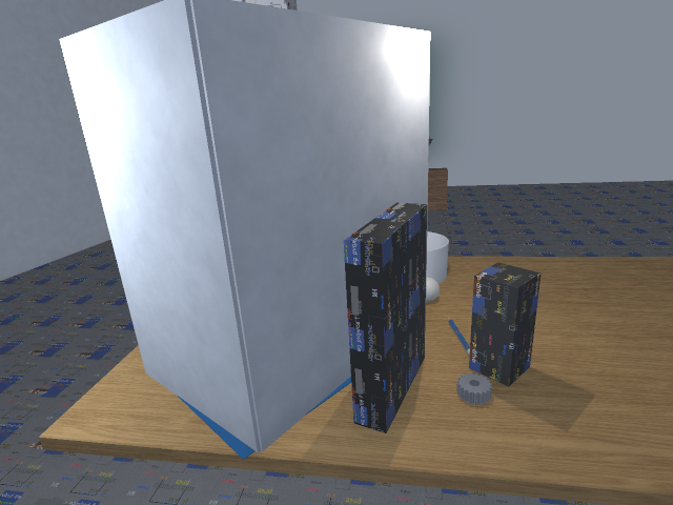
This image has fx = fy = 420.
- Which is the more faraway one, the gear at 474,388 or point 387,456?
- the gear at 474,388
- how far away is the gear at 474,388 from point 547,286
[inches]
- 18.9 inches
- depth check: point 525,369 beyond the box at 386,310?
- yes
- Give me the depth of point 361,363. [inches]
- 22.7 inches
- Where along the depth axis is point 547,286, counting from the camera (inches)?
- 39.6 inches
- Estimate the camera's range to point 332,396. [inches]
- 26.8 inches
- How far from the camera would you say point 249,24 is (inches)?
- 17.5 inches
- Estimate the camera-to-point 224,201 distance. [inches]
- 18.1 inches
